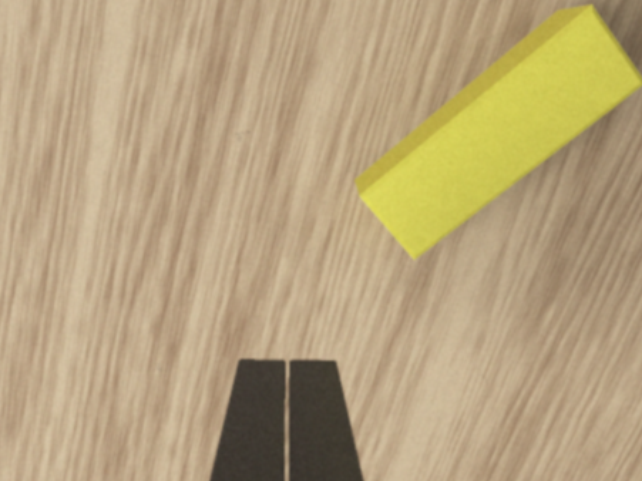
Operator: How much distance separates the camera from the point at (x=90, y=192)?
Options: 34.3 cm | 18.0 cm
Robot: 18.0 cm
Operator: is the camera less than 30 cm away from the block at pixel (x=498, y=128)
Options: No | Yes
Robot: Yes
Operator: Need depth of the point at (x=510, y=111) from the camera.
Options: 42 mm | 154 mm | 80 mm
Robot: 154 mm
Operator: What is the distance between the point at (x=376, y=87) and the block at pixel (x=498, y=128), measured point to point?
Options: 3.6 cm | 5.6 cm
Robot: 3.6 cm
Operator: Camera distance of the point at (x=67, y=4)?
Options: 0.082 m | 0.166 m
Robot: 0.166 m
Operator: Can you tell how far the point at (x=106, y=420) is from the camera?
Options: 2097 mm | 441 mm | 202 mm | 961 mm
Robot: 202 mm
